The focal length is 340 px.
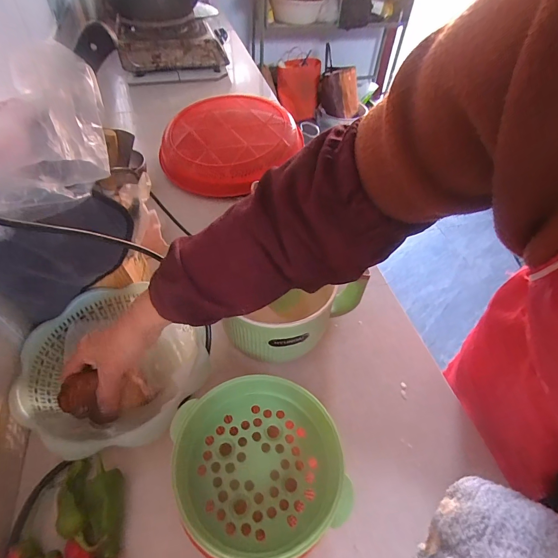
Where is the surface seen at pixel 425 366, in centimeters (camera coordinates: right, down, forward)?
(22.1, 13.2, 50.8)

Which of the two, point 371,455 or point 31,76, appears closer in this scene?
point 31,76

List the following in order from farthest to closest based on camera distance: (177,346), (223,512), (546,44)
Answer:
(177,346)
(223,512)
(546,44)

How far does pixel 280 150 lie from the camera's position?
29.71 inches

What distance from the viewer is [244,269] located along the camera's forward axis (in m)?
0.32

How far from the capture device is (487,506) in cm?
28.8

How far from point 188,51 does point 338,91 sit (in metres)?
1.49

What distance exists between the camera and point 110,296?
52.1 cm

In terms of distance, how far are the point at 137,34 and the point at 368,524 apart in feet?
4.82

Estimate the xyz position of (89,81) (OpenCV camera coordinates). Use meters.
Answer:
(-0.184, -0.192, 0.330)

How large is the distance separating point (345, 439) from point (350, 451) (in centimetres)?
1.6

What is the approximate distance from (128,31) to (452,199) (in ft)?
4.42

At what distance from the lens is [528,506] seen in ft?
0.91

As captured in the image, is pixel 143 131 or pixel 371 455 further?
pixel 143 131

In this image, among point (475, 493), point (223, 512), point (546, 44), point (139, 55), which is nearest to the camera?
point (546, 44)

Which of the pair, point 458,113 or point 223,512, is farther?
point 223,512

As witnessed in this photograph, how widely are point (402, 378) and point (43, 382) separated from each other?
1.646 feet

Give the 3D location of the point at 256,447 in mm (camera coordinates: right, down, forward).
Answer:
(-26, 195, 388)

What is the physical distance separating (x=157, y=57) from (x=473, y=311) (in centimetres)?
148.5

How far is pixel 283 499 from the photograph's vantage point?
36.1cm

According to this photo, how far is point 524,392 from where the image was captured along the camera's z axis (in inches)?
14.06

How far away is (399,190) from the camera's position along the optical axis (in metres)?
0.22

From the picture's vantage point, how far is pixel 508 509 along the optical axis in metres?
0.28
